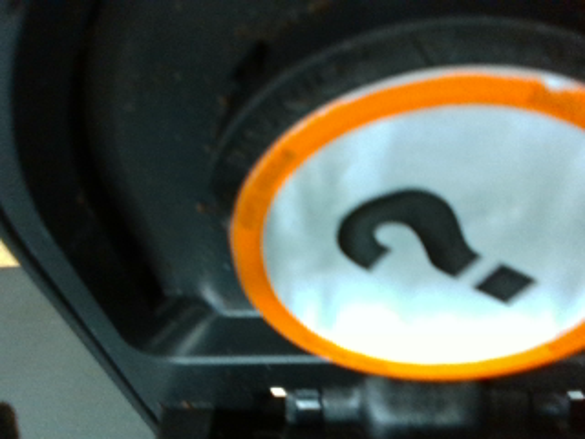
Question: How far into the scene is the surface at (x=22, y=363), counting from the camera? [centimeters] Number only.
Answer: 46.6

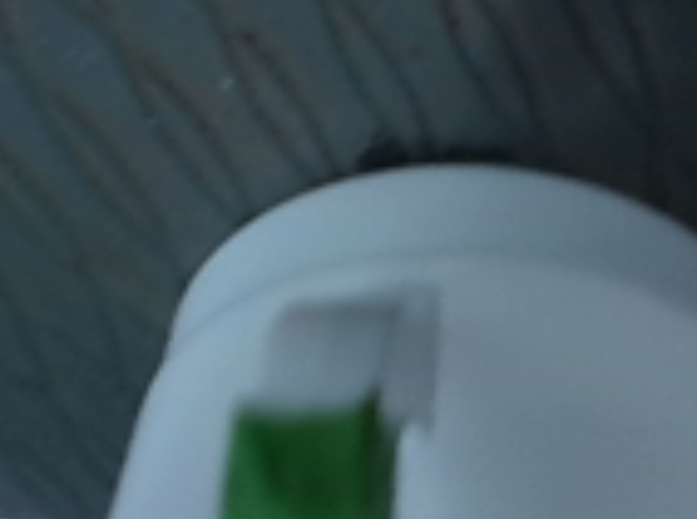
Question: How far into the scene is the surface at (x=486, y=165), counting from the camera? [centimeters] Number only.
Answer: 13.9

